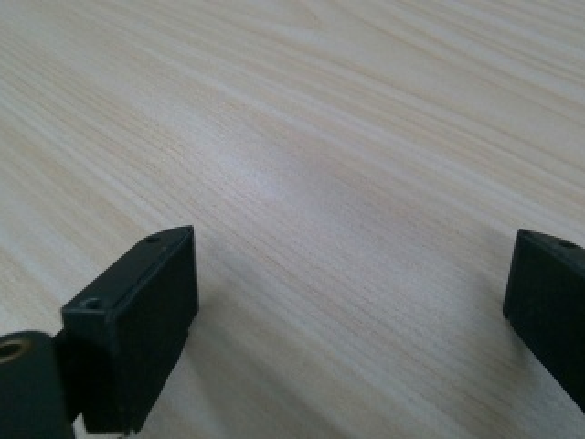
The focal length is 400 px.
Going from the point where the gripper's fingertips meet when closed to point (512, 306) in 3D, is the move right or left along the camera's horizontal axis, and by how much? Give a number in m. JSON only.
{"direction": "right", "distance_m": 0.039}

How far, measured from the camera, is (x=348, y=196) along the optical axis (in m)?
0.120

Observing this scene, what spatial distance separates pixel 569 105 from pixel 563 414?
101 mm

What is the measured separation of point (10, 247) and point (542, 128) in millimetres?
168

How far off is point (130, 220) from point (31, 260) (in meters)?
0.028

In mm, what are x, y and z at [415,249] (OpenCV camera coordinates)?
(35, 8, 111)

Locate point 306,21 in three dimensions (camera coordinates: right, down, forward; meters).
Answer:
(0.006, -0.080, 0.159)

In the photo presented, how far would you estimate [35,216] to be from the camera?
0.396 feet

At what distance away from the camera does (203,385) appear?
0.313ft

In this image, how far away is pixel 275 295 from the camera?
0.349 feet

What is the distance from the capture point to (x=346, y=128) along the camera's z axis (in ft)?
0.433

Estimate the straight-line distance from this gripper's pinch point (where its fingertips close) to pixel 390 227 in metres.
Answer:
0.015

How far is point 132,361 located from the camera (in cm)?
6.2

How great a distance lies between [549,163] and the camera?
0.121 metres

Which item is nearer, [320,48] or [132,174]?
[132,174]

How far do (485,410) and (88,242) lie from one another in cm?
11.3

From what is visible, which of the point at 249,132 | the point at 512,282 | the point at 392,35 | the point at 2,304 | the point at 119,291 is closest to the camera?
the point at 119,291

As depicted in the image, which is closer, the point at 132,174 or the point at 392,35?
the point at 132,174

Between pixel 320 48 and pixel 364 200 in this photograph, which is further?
pixel 320 48

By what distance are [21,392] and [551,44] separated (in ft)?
0.614

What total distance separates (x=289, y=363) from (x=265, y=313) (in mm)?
14

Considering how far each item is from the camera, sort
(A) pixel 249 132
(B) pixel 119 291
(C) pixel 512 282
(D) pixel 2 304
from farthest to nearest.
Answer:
(A) pixel 249 132 > (D) pixel 2 304 > (C) pixel 512 282 > (B) pixel 119 291

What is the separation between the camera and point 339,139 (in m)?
0.130

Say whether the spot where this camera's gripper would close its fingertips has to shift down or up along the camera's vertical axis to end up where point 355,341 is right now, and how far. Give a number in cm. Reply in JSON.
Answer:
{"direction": "down", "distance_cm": 2.4}

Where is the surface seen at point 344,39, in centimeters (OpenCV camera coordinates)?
(2.1, -7.0, 15.3)

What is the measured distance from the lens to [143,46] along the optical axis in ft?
0.509

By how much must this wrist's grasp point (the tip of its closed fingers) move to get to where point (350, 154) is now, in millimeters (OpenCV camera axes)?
(4, -27, 15)
